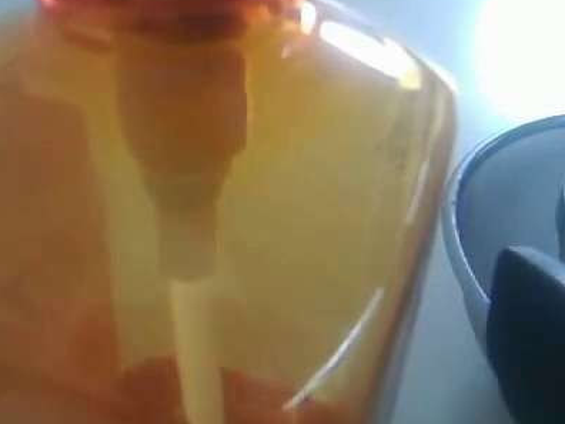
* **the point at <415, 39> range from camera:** 600 millimeters
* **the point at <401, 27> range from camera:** 618 millimeters
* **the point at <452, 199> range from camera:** 285 millimeters
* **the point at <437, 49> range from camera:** 587 millimeters
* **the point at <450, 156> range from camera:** 442 millimeters
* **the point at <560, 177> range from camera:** 318 millimeters
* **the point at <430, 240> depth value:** 372 millimeters
